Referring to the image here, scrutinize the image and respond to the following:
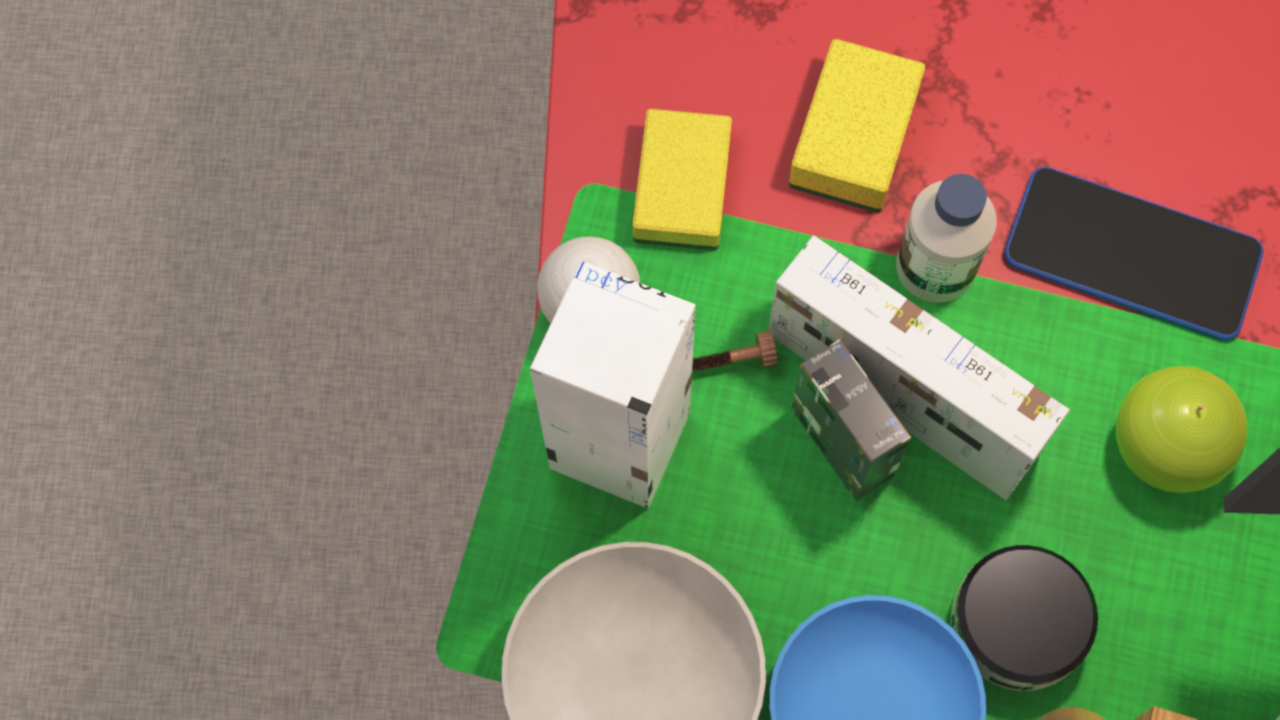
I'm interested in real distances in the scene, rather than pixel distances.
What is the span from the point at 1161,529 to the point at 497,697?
1066mm

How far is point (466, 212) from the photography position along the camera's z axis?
2248 millimetres

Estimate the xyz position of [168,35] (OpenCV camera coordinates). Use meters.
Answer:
(-0.614, -0.422, 2.339)

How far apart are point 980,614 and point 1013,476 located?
0.087 meters

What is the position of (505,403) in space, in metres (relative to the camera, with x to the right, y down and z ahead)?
(-0.162, 0.052, 2.162)

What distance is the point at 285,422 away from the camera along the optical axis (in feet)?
7.074

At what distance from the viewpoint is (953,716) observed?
3.563 feet

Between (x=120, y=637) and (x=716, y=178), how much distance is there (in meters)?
1.176

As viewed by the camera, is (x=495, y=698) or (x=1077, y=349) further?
(x=495, y=698)

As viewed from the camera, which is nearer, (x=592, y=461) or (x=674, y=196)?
(x=592, y=461)

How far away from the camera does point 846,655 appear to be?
110.7 centimetres

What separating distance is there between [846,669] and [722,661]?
3.03 inches

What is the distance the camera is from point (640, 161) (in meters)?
1.230

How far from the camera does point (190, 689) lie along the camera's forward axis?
204.8cm

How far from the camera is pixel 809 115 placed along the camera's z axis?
1200 mm

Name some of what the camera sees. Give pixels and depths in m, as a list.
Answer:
- bolt [742,355]: 1.162 m
- phone [1134,253]: 1.193 m

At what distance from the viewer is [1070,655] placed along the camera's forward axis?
1.075 m
